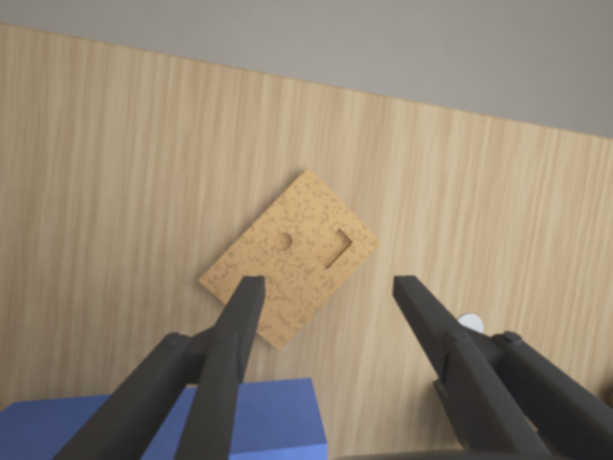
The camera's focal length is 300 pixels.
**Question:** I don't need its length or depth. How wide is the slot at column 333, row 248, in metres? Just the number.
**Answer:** 0.012

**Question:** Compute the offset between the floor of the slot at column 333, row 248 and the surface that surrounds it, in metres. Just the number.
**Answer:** 0.005

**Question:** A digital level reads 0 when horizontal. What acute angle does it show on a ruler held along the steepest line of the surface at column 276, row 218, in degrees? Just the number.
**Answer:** 0

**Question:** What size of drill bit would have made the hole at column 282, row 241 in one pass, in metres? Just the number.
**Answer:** 0.011

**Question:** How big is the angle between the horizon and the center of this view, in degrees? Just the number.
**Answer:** 82

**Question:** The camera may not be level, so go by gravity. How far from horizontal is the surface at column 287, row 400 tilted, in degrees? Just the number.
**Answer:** 90

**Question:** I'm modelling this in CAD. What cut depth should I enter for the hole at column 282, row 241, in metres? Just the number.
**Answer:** 0.004

